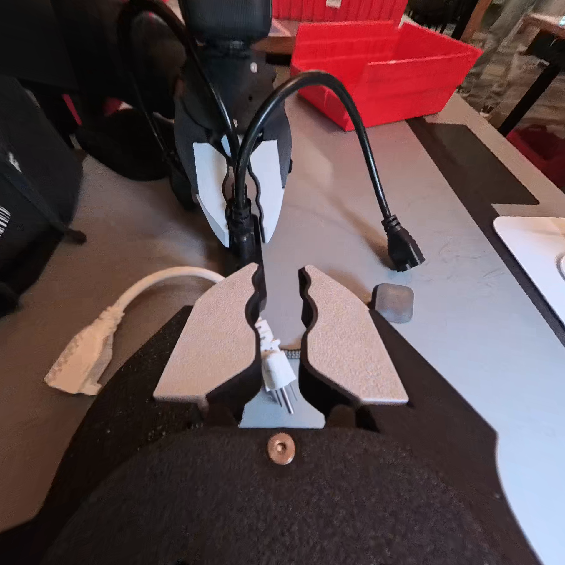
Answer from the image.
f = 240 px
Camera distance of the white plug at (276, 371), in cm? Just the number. 18.1
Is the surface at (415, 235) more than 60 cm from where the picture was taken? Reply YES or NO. NO
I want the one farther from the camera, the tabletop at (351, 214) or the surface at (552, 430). tabletop at (351, 214)
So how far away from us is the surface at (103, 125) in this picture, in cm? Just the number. 35.7
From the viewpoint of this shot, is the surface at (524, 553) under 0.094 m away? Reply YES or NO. YES
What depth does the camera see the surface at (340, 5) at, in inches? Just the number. 25.4
